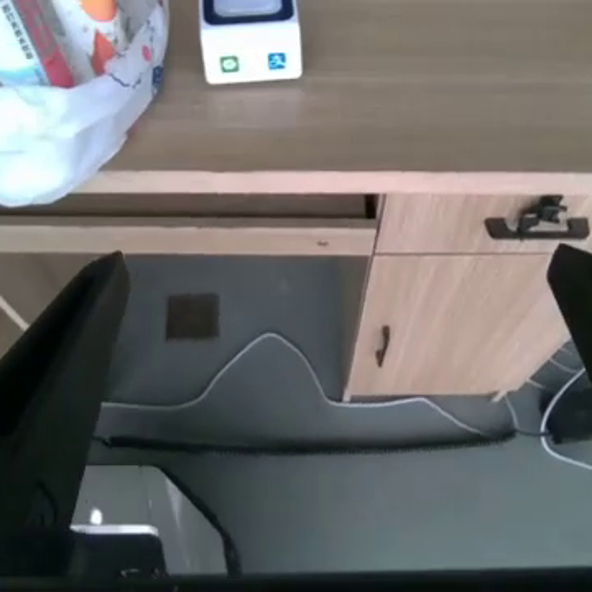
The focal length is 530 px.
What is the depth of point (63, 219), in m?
0.57
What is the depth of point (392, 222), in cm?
54.4
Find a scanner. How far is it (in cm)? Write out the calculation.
Position in the image: (250, 37)
Edges: (201, 42), (301, 42)
Apparent span = 301 - 201 = 100 px
Physical span ≈ 9.4 cm
Distance from the camera = focal length × physical span / apparent span = 530 × 9.4 / 100 = 49.8 cm
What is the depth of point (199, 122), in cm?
50.2
